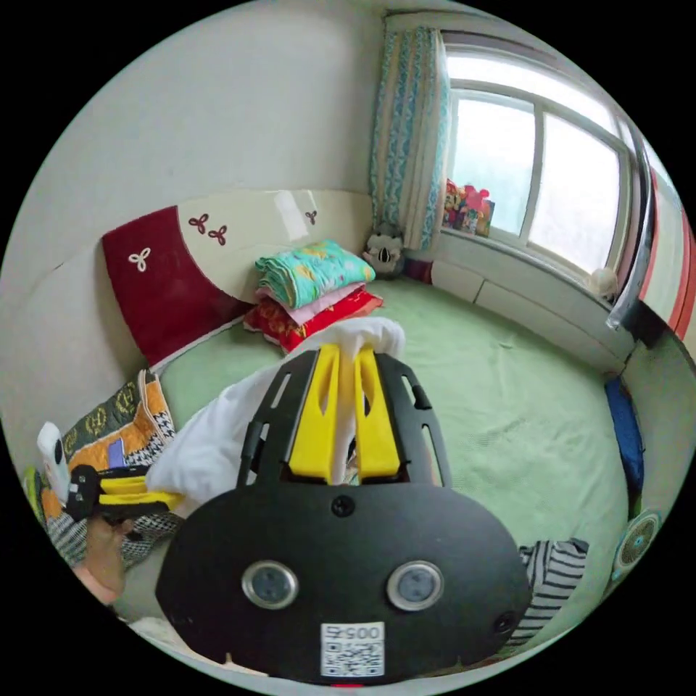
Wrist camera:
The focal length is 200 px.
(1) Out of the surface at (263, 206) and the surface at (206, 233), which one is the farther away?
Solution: The surface at (263, 206).
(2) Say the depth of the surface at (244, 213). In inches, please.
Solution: 26.2 inches.
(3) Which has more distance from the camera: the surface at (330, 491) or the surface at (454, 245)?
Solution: The surface at (454, 245).
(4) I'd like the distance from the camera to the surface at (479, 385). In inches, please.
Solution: 26.4 inches.
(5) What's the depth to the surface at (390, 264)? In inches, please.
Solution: 49.1 inches.
